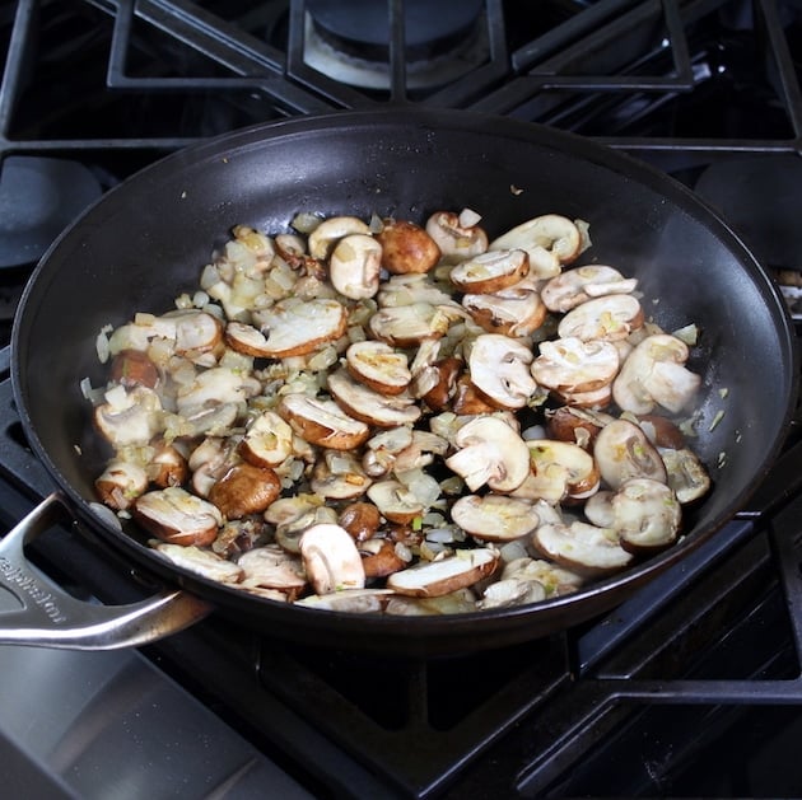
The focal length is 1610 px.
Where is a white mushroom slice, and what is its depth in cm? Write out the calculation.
Pixel: (289, 328)
Edges: (227, 341), (346, 316)
Size in the image = sqrt((346 - 227)^2 + (341 - 316)^2) = 122 px
Real size ≈ 4.8 cm
Depth = focal length * real size / size in the image = 1610 * 4.8 / 122 = 63.3 cm
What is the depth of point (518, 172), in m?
0.665
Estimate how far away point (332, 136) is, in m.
0.660
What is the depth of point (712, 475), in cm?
59.4
